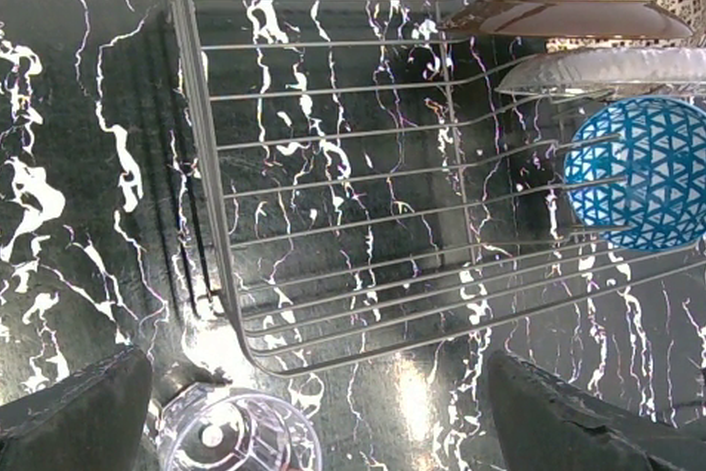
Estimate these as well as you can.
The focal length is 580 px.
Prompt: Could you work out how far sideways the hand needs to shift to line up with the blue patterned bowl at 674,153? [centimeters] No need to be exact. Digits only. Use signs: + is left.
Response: -27

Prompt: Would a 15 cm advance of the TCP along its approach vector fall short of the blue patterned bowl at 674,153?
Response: Yes

